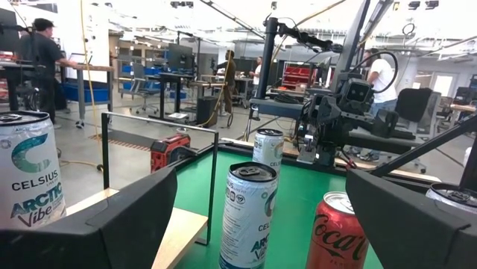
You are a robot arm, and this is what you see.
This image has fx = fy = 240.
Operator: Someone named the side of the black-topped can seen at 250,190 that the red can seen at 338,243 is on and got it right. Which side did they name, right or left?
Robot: Right.
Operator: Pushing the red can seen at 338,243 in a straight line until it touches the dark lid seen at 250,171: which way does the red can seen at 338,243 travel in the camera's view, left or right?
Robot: Left.
